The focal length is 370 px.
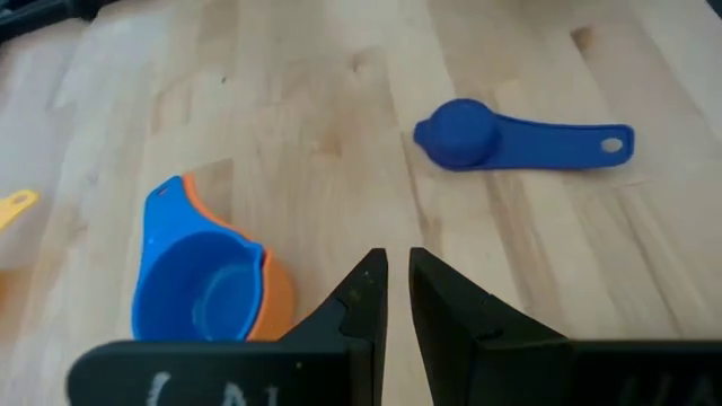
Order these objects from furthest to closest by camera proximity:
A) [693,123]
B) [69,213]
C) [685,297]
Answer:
[69,213], [693,123], [685,297]

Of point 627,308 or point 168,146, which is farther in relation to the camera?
point 168,146

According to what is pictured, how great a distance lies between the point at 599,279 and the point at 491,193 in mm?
78

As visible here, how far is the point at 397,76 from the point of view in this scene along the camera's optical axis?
29.8 cm

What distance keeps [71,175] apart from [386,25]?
328mm

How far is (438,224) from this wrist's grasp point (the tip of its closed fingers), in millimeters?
136

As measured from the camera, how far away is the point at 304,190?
276 millimetres

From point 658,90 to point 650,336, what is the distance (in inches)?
6.32

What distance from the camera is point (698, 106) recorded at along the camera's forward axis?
0.752 feet

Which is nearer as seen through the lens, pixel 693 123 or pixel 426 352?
pixel 426 352

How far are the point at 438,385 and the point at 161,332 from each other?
18.8cm

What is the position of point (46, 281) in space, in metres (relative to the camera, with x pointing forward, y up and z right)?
(0.302, -0.063, -0.265)

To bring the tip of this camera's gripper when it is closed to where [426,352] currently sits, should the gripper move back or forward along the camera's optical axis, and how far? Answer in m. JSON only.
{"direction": "back", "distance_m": 0.023}

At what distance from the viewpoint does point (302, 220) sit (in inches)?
10.47

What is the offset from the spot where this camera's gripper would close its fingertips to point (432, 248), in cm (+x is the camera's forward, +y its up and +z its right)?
(12.5, -0.8, 3.4)

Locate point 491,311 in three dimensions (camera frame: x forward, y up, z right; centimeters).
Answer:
(6.7, -1.9, 2.4)

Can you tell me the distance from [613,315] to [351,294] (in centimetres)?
18.8

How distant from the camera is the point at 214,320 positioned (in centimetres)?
23.5

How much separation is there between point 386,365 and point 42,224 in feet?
1.100

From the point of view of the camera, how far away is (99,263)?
296mm

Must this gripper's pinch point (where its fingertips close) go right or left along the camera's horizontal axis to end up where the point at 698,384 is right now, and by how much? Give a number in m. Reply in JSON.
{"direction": "right", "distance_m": 0.023}

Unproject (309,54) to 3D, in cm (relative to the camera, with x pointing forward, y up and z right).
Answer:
(33.2, 13.8, -4.9)

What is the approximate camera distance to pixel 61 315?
0.284m

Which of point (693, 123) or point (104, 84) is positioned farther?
point (104, 84)

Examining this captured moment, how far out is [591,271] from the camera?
207mm

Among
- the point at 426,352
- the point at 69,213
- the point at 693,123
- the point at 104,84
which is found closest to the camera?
the point at 426,352

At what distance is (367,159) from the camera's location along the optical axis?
27.3cm
